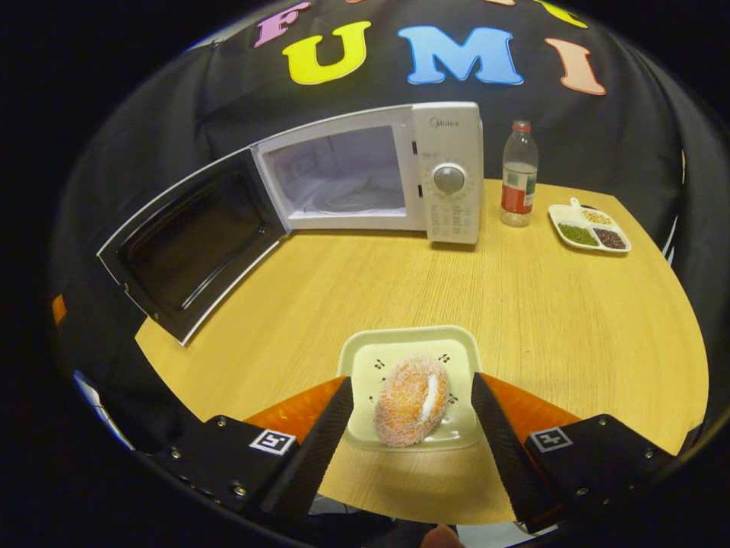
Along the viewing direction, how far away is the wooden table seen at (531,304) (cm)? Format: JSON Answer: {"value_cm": 25.4}
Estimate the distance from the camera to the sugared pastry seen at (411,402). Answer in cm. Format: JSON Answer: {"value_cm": 18.3}
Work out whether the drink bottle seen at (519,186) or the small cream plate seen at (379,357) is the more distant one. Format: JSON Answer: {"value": "drink bottle"}
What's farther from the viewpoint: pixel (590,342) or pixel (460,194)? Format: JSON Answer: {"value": "pixel (460,194)"}
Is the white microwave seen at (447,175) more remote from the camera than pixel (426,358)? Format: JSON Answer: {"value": true}
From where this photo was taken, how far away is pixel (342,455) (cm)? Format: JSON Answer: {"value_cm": 18.1}
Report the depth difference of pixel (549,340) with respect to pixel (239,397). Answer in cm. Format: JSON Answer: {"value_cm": -5.1}
